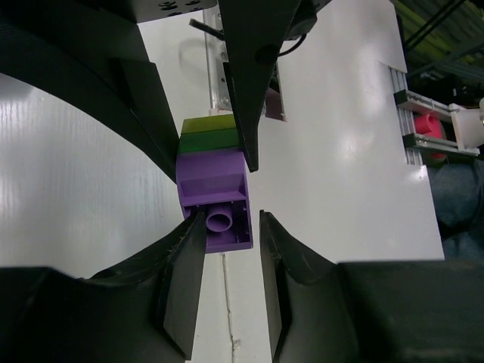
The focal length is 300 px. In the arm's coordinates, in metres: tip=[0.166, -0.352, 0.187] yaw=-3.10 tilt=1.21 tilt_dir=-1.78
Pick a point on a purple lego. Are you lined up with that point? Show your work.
Purple lego: at (210, 177)
Spot straight below the gripper: (231, 218)
Offset right in the image ≈ -0.018 m
Offset up in the image ≈ 0.016 m
Image right, in the arm's axes = (cos(yaw), sin(yaw)) = (cos(-3.10), sin(-3.10)) = (-0.999, -0.042)
Image up, in the arm's axes = (-sin(yaw), cos(yaw)) = (0.042, -0.999)
Move = offset right * image right + offset up * image up = -0.018 * (-0.999, -0.042) + 0.016 * (0.042, -0.999) = (0.019, -0.015) m
Goal = tip + move = (0.166, -0.352) + (0.019, -0.015) = (0.185, -0.367) m
Length of the move = sqrt(0.019^2 + (-0.015)^2) = 0.024 m
Lined up (within 0.02 m)? 0.024 >= 0.02, so no
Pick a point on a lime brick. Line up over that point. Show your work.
Lime brick: at (222, 121)
Spot straight below the gripper: (231, 218)
Offset right in the image ≈ -0.004 m
Offset up in the image ≈ 0.054 m
Image right, in the arm's axes = (cos(yaw), sin(yaw)) = (cos(-3.10), sin(-3.10)) = (-0.999, -0.042)
Image up, in the arm's axes = (-sin(yaw), cos(yaw)) = (0.042, -0.999)
Move = offset right * image right + offset up * image up = -0.004 * (-0.999, -0.042) + 0.054 * (0.042, -0.999) = (0.006, -0.054) m
Goal = tip + move = (0.166, -0.352) + (0.006, -0.054) = (0.172, -0.406) m
Length of the move = sqrt(0.006^2 + (-0.054)^2) = 0.054 m
Lined up before moving (within 0.02 m)? 0.054 >= 0.02, so no
